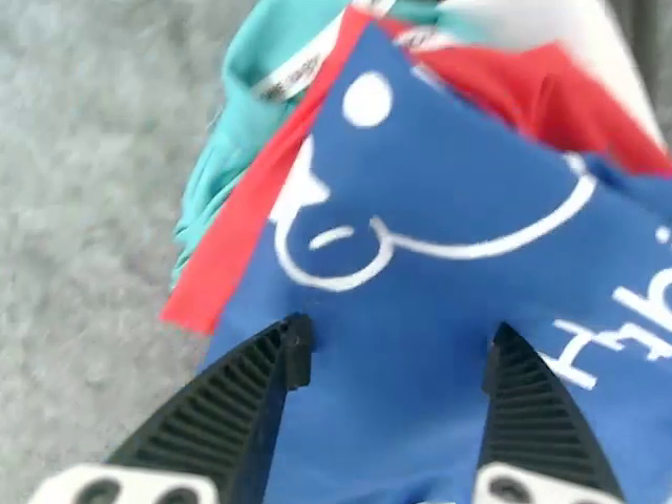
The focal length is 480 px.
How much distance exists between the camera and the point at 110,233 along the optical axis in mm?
210

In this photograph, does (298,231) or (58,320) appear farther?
(58,320)

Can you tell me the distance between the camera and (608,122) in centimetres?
14.9

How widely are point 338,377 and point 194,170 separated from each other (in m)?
0.106

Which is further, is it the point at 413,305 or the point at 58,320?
the point at 58,320

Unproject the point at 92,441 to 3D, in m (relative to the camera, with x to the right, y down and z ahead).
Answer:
(-0.124, 0.101, 0.249)

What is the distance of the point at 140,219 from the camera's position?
208mm

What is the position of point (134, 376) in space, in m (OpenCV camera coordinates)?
(-0.096, 0.063, 0.235)

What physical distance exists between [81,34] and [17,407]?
184mm

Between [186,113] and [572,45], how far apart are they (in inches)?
5.76

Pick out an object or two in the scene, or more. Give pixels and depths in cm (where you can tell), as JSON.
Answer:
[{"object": "blue shirt", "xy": [442, 264], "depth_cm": 13.6}, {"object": "red shirt", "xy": [261, 221]}, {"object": "teal shirt", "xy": [227, 146]}]

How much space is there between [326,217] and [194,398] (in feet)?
0.205

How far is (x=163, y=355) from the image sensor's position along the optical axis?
0.231 meters

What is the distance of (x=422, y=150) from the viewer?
0.413 ft

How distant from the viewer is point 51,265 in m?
0.215

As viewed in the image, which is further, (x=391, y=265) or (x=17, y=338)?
(x=17, y=338)

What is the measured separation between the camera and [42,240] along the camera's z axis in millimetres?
211

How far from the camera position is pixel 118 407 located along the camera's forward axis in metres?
0.241
